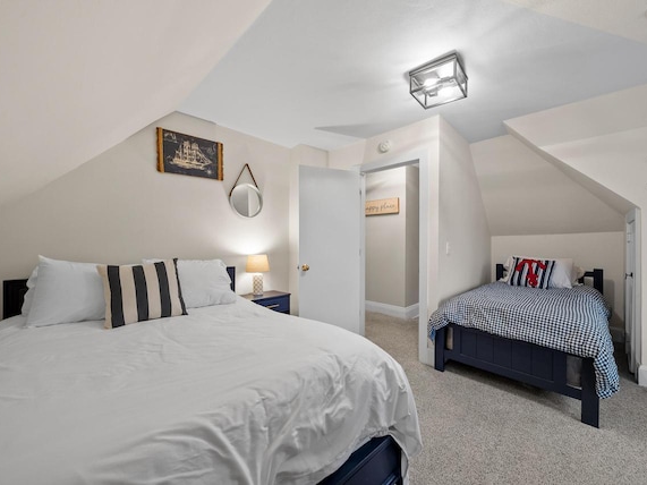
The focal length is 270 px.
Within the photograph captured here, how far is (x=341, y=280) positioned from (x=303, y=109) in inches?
74.3

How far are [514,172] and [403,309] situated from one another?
235cm

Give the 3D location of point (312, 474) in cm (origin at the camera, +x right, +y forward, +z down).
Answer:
(-4, 93, 80)

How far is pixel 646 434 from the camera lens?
1764 millimetres

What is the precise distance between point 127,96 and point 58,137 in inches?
13.9

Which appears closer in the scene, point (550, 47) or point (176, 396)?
point (176, 396)

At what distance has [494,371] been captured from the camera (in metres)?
2.29

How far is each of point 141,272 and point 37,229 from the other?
0.90 meters

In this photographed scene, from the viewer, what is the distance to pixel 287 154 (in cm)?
339

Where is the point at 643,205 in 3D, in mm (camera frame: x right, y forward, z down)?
(2549, 2320, -296)

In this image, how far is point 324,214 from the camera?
318 centimetres

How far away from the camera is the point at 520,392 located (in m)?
2.22

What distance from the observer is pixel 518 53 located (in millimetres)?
1792

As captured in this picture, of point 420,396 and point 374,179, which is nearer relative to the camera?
point 420,396

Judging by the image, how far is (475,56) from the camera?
181 centimetres

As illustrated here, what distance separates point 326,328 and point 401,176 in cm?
343

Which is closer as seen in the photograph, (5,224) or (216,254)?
(5,224)

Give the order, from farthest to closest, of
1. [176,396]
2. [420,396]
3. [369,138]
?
1. [369,138]
2. [420,396]
3. [176,396]

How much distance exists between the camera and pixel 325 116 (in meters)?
2.61

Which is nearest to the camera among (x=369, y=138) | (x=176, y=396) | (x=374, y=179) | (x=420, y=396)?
(x=176, y=396)

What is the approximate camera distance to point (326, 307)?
3.15m

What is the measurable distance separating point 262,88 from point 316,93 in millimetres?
437

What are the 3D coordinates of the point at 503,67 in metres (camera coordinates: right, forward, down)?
(1.23, 1.94, -1.21)
